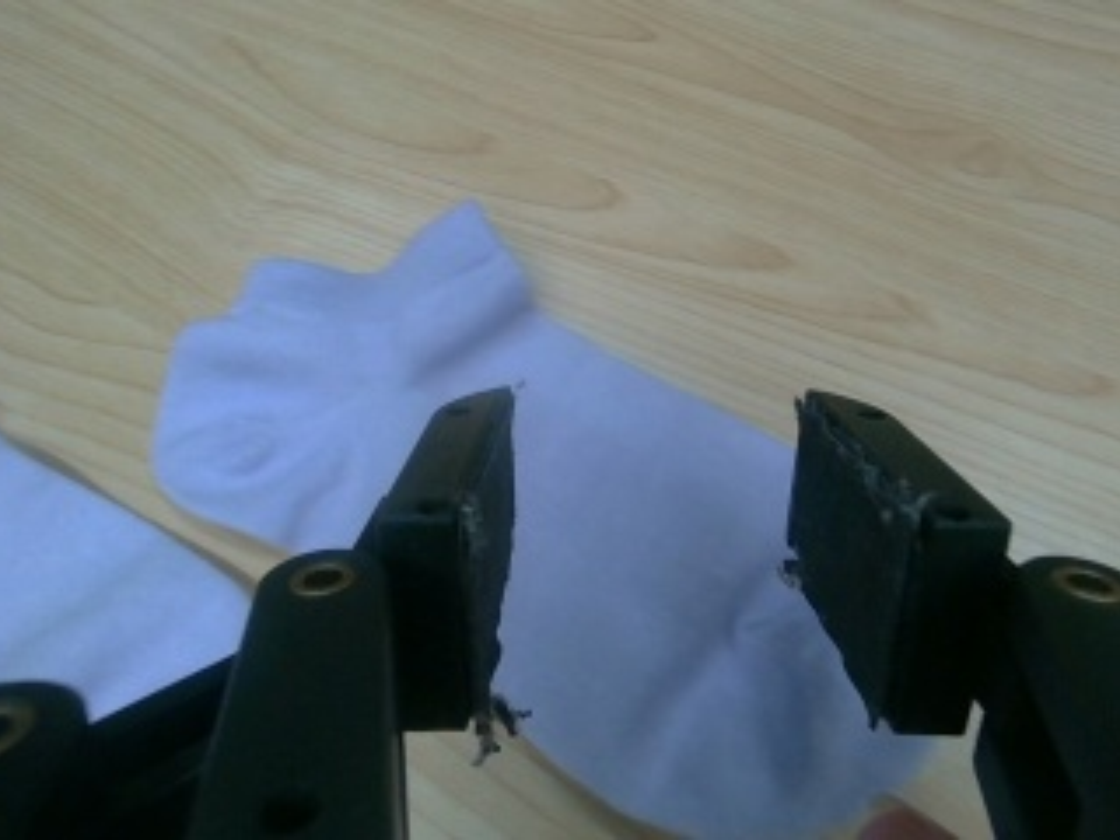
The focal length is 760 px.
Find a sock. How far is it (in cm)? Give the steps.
Location: (670, 670)
Edge pixels: (244, 296), (916, 764)
Size in pixels = sqrt((916 - 244)^2 + (764 - 296)^2) = 819 px
Physical size: about 19.0 cm
Depth = focal length * physical size / size in pixels = 760 * 19.0 / 819 = 17.6 cm
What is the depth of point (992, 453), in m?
0.181
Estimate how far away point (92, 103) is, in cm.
23.1
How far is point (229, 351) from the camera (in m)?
0.187
